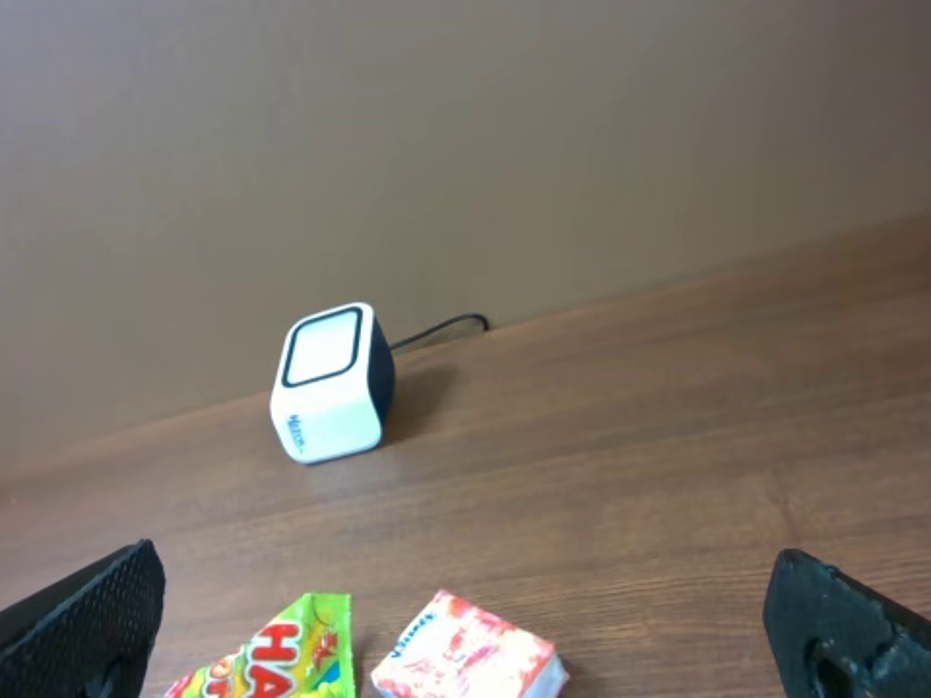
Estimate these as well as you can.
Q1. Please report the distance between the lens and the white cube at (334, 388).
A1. 504 mm

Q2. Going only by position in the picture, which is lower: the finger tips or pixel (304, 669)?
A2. pixel (304, 669)

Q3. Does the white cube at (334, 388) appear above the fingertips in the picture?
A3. yes

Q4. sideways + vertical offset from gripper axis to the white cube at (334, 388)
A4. 106 mm to the left; 169 mm down

